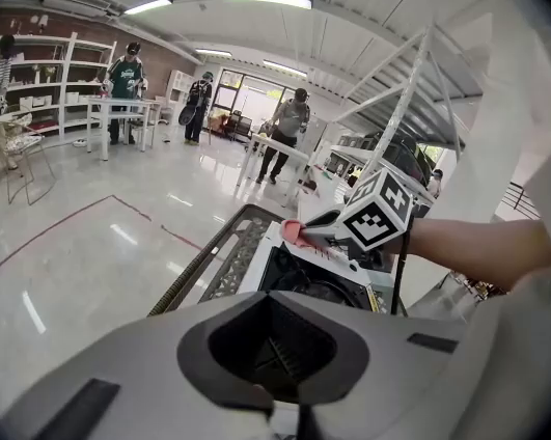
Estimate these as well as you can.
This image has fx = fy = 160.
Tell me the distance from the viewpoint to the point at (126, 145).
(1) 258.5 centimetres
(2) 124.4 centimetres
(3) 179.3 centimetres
(3) 179.3 centimetres
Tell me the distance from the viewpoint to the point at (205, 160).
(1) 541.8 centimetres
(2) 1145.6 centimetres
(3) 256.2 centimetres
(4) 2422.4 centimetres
(3) 256.2 centimetres
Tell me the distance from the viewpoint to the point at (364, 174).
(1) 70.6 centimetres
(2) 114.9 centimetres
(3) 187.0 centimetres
(1) 70.6 centimetres
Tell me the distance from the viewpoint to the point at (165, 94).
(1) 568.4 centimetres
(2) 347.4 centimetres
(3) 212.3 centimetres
(2) 347.4 centimetres
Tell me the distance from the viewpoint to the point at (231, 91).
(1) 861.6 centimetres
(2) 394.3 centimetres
(2) 394.3 centimetres
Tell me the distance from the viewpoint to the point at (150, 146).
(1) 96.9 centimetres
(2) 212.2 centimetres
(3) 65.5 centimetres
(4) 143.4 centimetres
(2) 212.2 centimetres
